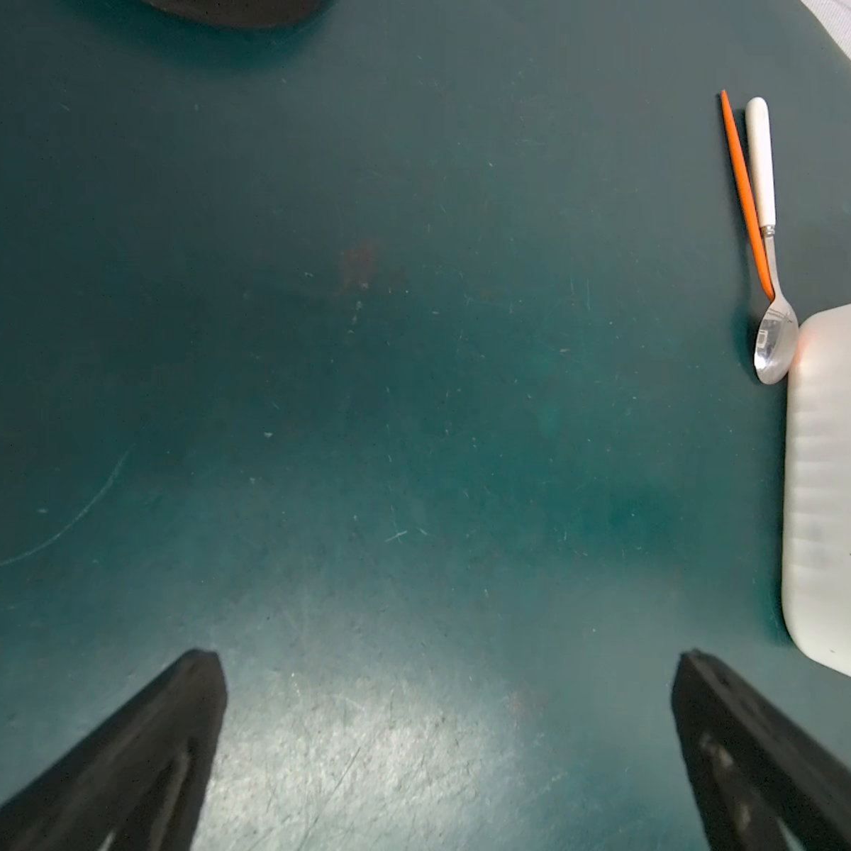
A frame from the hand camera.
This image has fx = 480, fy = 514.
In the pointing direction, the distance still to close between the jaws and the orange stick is 11in.
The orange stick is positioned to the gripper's right.
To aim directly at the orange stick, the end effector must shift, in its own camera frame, up.
